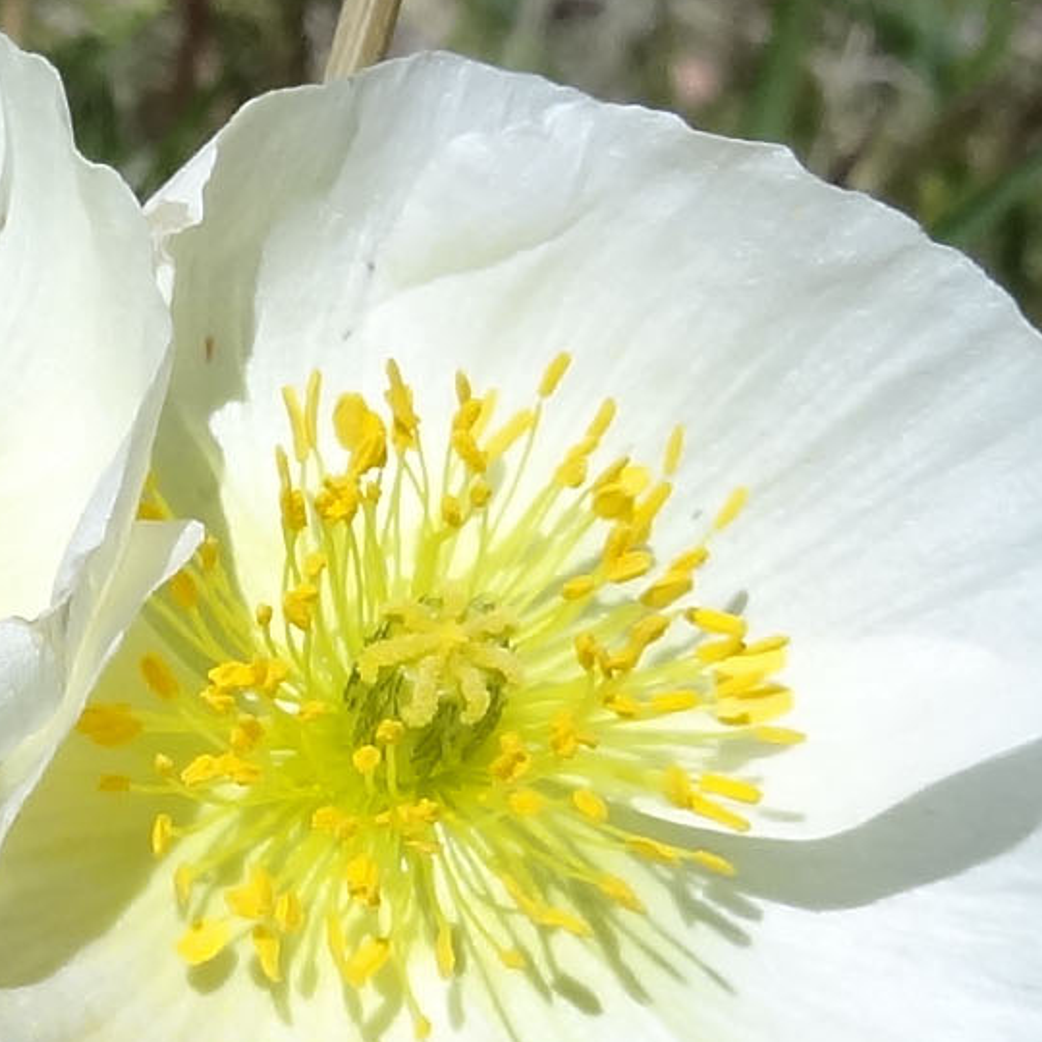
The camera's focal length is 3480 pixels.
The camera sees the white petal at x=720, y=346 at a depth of 12.9 centimeters.
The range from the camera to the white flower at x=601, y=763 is 12.9 centimeters.
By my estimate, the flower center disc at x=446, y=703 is 12.9 centimeters from the camera.
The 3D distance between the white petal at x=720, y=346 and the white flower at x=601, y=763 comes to 1.6 centimeters.
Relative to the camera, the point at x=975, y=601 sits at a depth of 12.6 centimeters.
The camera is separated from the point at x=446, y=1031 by 12.5 centimeters.
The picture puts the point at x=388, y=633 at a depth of 13.1 centimeters.
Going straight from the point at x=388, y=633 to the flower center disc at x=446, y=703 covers 0.4 centimeters.
